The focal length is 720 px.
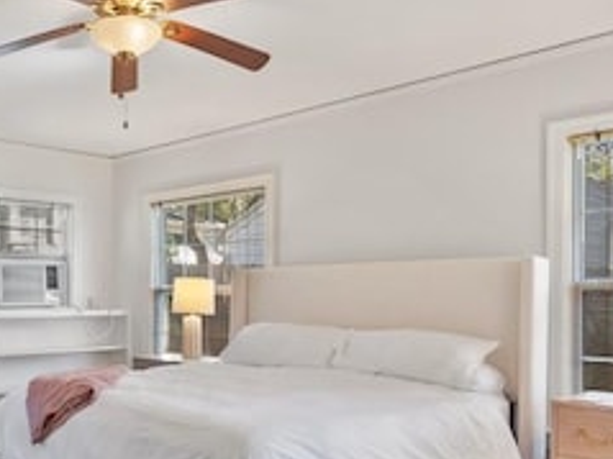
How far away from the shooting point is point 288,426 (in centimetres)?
259

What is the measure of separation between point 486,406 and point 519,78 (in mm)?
1869

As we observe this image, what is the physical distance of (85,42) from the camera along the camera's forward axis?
3.72 meters

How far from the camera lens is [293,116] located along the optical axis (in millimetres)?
5402

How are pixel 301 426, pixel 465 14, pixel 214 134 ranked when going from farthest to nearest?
pixel 214 134
pixel 465 14
pixel 301 426

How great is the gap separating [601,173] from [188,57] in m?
2.25

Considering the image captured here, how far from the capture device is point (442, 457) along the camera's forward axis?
3191 mm

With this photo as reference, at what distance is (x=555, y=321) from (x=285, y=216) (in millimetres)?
1975

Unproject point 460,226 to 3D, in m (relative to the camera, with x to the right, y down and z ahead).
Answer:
(0.85, 0.01, 4.58)

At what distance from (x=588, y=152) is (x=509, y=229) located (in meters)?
0.53

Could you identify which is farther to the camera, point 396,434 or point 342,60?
point 342,60

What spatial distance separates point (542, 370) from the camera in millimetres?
3997

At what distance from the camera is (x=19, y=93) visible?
450 centimetres

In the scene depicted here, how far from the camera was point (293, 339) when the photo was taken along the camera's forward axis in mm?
4541

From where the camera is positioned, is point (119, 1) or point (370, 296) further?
point (370, 296)

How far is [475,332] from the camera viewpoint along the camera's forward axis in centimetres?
418

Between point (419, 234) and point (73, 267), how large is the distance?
10.4 ft

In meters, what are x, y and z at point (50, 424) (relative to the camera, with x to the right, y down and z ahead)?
(-1.15, 0.88, 3.03)

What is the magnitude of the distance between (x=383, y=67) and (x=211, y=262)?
7.36 feet

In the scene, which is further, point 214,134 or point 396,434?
point 214,134

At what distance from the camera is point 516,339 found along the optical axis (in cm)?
403

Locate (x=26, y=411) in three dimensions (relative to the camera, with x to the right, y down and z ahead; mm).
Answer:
(-1328, 866, 3195)

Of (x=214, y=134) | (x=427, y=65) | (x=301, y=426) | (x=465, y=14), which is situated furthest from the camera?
(x=214, y=134)
